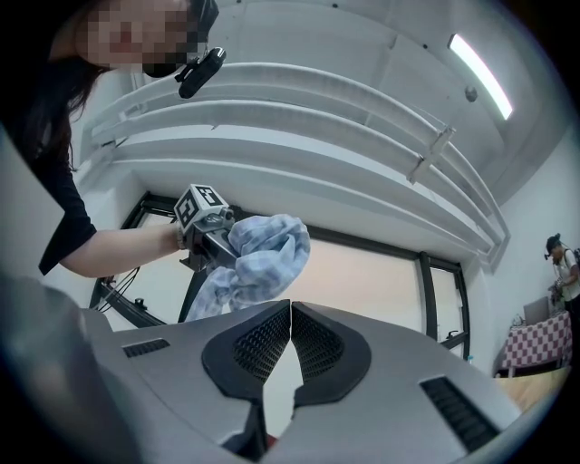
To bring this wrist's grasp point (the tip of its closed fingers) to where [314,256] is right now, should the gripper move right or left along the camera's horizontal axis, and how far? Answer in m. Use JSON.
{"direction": "right", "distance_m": 0.155}

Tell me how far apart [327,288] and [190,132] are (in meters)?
1.37

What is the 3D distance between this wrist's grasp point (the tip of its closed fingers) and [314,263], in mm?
798

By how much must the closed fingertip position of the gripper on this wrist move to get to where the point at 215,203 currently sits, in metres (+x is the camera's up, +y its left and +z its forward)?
(0.109, 0.138, 0.132)

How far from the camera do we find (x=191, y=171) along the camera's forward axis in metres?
0.70

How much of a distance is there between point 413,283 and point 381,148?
1.13 m

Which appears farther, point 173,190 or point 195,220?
point 173,190

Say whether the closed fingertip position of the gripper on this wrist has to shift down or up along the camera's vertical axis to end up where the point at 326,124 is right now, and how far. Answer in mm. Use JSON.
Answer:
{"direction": "up", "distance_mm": 578}

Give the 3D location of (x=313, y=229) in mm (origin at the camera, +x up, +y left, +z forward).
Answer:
(21, -146, 929)

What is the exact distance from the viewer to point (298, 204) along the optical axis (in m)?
0.78

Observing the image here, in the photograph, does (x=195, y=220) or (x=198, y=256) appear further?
(x=198, y=256)

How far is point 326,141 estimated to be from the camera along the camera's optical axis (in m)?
0.62

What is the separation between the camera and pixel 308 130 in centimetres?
59.1

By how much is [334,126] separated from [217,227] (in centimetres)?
69.3

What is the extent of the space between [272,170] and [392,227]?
2.862 ft

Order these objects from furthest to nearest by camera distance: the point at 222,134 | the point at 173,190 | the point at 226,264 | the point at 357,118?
the point at 357,118 → the point at 173,190 → the point at 222,134 → the point at 226,264

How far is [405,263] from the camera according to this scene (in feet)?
3.34

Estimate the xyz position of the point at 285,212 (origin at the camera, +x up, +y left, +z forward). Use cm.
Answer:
(12.8, 3.6, 85.7)

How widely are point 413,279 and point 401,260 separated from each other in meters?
0.21

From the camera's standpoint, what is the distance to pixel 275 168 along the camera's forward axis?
78.7cm

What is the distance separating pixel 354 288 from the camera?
32.94 inches

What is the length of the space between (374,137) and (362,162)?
194mm

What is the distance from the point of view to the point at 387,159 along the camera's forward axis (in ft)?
2.06

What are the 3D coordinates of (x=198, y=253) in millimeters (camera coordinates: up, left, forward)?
(-38, 175, 226)

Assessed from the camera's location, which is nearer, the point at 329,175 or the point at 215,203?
the point at 215,203

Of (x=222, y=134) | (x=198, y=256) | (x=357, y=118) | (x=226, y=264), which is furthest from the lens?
(x=357, y=118)

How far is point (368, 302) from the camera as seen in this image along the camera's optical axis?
2.644ft
